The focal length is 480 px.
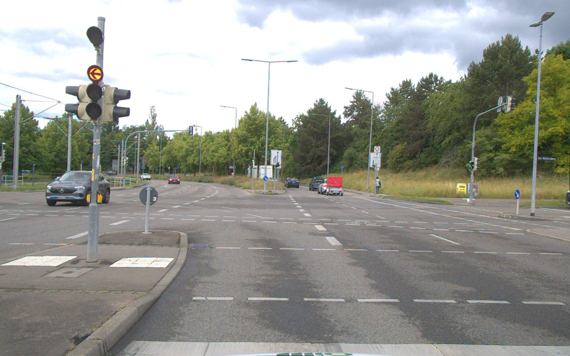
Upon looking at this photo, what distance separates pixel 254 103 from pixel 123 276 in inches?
2265

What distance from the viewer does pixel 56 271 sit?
23.8 ft

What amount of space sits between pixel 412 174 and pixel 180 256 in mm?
59244

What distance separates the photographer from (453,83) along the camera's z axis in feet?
230

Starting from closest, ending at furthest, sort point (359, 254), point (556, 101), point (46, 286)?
point (46, 286) → point (359, 254) → point (556, 101)

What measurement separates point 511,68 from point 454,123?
1164cm

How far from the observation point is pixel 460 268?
815 cm

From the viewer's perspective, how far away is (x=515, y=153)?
4792 centimetres

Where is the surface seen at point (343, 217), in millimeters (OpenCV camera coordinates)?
(2115, 1572, 18855)

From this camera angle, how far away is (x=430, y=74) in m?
70.7

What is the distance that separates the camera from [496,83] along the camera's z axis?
52803mm

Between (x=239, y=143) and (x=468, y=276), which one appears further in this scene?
(x=239, y=143)

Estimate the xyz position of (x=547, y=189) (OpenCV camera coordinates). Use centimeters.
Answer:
(2040, 110, 3789)

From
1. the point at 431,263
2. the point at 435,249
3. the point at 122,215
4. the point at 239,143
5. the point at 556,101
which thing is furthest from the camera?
the point at 239,143

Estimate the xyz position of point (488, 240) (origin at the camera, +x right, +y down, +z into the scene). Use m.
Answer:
(5.02, 1.58, 12.09)

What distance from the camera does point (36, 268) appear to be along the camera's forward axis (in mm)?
7438

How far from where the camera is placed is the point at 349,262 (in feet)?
28.3

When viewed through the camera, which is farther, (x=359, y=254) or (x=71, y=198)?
(x=71, y=198)

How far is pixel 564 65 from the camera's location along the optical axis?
48585 millimetres

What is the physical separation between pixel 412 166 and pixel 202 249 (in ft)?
206

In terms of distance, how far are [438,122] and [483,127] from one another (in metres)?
11.4

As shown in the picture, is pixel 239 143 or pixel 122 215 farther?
pixel 239 143

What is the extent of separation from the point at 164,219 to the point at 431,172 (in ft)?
165
